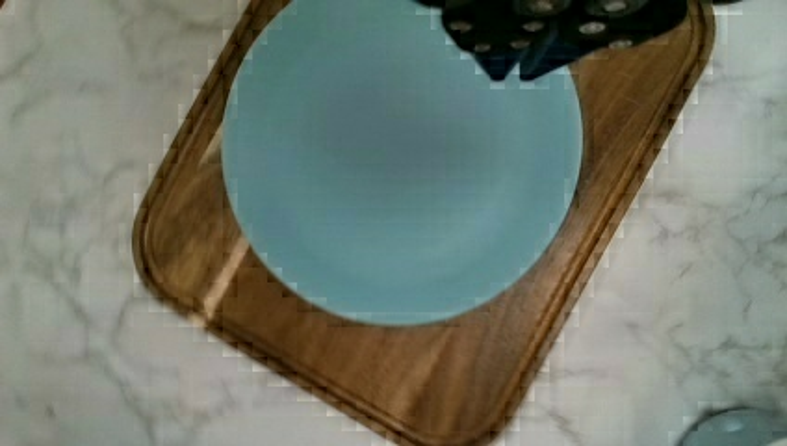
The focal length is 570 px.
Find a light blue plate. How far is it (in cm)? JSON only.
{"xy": [403, 162], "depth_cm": 41.5}
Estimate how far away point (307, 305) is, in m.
0.423
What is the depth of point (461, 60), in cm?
41.4
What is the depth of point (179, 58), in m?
0.460
